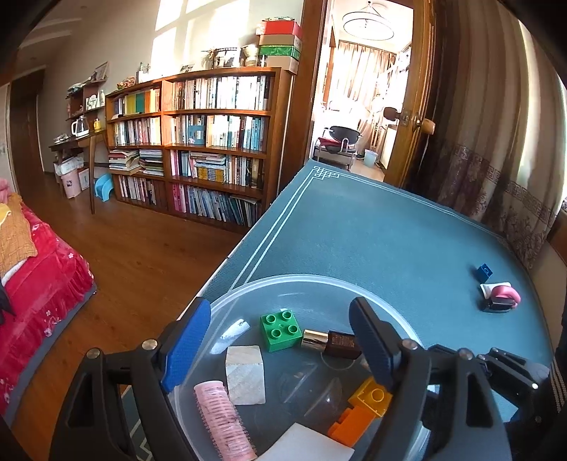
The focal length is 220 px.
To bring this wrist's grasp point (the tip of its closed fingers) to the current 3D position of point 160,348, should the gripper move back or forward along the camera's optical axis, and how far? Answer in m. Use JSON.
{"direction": "back", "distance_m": 0.063}

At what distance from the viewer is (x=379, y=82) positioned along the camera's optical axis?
3111 mm

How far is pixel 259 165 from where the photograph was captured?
4.112ft

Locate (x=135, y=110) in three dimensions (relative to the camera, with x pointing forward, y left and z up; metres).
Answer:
(1.218, 1.156, 1.064)

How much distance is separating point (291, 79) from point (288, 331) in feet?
4.344

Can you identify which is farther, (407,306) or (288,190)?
(288,190)

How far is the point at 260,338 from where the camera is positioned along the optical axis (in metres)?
0.193

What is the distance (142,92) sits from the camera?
1.114 m

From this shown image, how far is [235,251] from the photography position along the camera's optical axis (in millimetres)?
292

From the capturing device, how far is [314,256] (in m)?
0.298

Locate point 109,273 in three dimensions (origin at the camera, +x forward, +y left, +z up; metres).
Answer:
(1.025, 1.043, -0.190)

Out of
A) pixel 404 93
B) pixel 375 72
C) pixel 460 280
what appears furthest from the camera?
pixel 375 72

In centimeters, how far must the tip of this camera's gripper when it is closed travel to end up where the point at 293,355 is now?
8.7

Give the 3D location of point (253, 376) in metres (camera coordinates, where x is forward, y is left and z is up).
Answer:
(0.145, 0.020, -0.104)

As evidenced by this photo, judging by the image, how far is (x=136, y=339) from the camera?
2.525ft

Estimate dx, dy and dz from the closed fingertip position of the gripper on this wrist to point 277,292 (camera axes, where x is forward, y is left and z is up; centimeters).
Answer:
(8.1, 0.2, -1.5)

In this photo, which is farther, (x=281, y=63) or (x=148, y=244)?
(x=148, y=244)

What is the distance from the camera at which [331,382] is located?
0.162 m

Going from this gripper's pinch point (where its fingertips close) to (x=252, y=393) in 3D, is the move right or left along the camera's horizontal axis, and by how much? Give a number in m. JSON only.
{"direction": "left", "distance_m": 0.021}

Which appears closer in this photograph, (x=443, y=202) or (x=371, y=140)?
(x=443, y=202)

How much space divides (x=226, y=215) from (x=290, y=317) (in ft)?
4.584

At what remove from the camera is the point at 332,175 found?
547mm

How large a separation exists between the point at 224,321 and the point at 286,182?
4.364ft

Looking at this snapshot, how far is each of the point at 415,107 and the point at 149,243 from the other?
1601 mm

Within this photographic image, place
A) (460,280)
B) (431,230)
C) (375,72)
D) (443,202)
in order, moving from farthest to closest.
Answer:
(375,72) > (443,202) > (431,230) > (460,280)

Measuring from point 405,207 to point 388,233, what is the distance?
0.523 feet

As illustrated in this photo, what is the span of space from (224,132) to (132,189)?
110.6 centimetres
